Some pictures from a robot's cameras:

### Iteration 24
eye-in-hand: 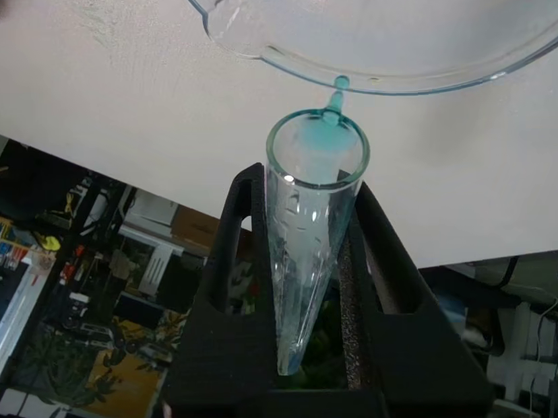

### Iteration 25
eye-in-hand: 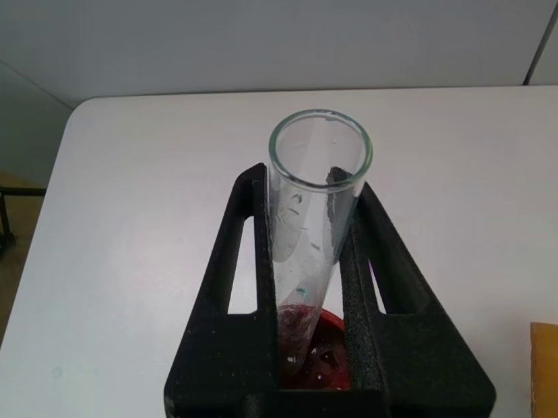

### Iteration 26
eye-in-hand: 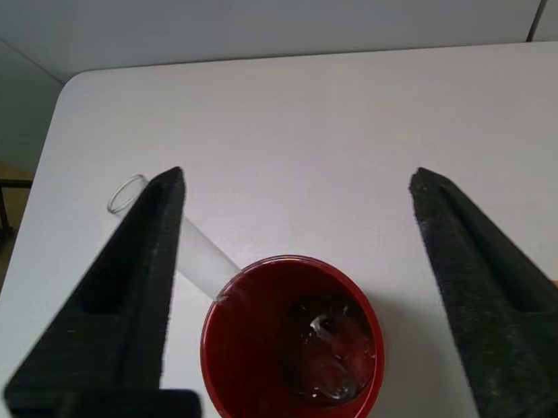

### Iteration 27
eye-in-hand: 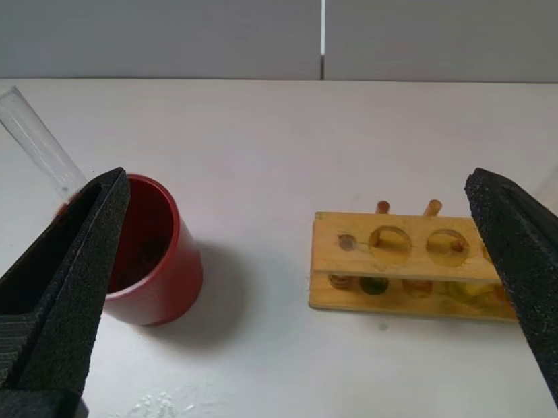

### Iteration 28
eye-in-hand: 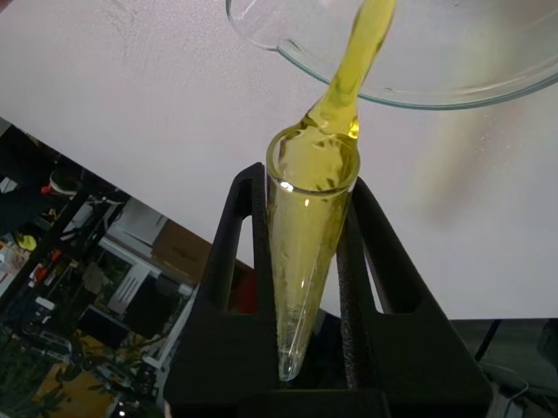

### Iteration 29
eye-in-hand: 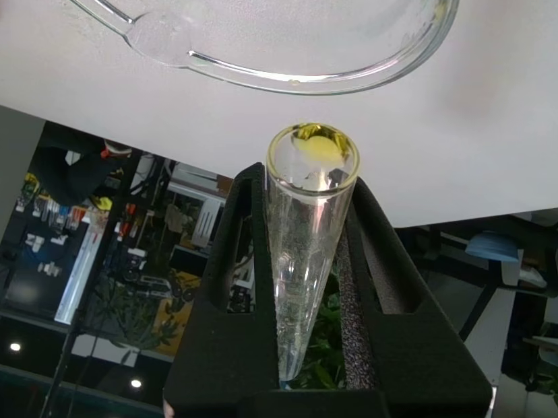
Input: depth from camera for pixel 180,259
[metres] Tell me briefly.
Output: The camera's distance to pixel 180,259 comes out to 2.83 meters.
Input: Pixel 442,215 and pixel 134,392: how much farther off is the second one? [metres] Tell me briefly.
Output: Relative to pixel 442,215, pixel 134,392 is further back by 2.82 meters.
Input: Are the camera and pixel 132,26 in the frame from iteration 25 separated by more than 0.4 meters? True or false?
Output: false
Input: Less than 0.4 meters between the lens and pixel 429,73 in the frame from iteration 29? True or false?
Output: true
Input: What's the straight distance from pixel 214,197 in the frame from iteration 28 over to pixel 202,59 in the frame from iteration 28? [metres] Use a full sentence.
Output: Taking depth into account, pixel 214,197 in the frame from iteration 28 and pixel 202,59 in the frame from iteration 28 are 0.17 meters apart.
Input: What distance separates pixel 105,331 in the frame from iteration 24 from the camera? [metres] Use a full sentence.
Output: Pixel 105,331 in the frame from iteration 24 appears at a camera distance of 2.53 meters.
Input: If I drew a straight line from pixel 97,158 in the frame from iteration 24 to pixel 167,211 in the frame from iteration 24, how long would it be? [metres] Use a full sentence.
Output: Measured in 3D, the distance from pixel 97,158 in the frame from iteration 24 to pixel 167,211 in the frame from iteration 24 is 2.33 meters.
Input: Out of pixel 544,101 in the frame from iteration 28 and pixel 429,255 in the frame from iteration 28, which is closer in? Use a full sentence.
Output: Between pixel 544,101 in the frame from iteration 28 and pixel 429,255 in the frame from iteration 28, the one closer to the camera is pixel 544,101 in the frame from iteration 28.
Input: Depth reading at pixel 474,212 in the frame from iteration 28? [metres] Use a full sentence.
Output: The picture puts pixel 474,212 in the frame from iteration 28 at a depth of 0.21 meters.
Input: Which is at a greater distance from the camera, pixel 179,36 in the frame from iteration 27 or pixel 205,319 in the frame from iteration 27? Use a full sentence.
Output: Ranking pixel 179,36 in the frame from iteration 27 and pixel 205,319 in the frame from iteration 27 by depth, the farther comes out as pixel 179,36 in the frame from iteration 27.
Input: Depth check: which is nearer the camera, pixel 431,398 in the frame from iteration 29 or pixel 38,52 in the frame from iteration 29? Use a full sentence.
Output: Between pixel 431,398 in the frame from iteration 29 and pixel 38,52 in the frame from iteration 29, the one that comes first in depth is pixel 431,398 in the frame from iteration 29.
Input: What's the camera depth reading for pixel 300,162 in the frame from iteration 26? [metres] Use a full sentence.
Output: Pixel 300,162 in the frame from iteration 26 has a depth from the camera of 0.32 meters.
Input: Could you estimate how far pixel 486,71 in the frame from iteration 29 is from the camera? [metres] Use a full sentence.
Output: From where the picture was taken, pixel 486,71 in the frame from iteration 29 is about 0.16 meters away.
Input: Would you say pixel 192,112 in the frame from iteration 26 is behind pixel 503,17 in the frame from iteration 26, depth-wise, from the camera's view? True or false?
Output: true
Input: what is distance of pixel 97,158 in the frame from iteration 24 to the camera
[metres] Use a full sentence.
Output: The depth at pixel 97,158 in the frame from iteration 24 is 0.43 meters.
